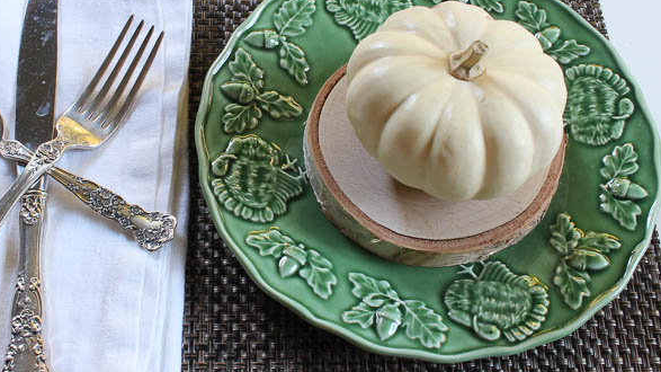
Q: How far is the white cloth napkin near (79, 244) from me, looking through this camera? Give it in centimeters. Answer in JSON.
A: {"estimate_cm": 41.6}
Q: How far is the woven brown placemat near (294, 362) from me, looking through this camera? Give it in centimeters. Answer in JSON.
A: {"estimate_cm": 41.8}
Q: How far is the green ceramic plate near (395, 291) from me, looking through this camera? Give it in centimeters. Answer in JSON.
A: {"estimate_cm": 40.4}
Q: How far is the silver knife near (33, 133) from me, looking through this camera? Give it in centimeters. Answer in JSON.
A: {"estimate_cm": 43.1}
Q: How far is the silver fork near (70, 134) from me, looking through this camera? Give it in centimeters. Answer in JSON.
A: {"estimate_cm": 42.9}
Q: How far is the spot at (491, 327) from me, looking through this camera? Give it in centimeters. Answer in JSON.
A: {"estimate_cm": 39.4}
